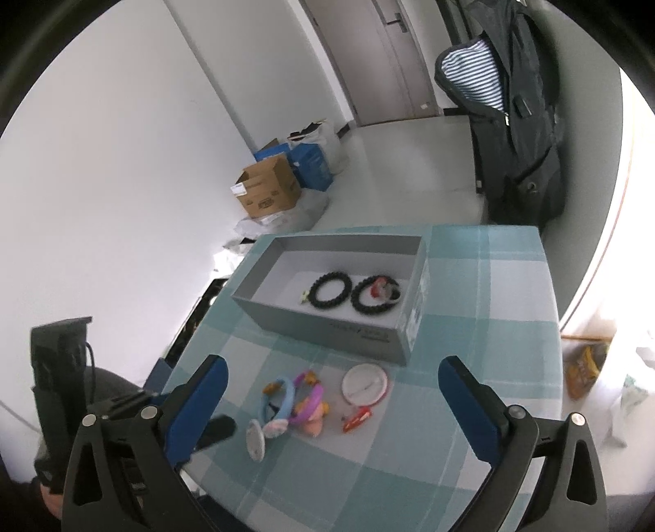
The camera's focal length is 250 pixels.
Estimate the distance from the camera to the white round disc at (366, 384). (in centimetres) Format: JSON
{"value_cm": 20.4}
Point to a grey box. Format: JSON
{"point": [328, 323]}
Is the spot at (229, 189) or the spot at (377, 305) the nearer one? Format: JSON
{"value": "spot at (377, 305)"}
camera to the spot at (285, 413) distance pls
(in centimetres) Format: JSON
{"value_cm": 18.2}
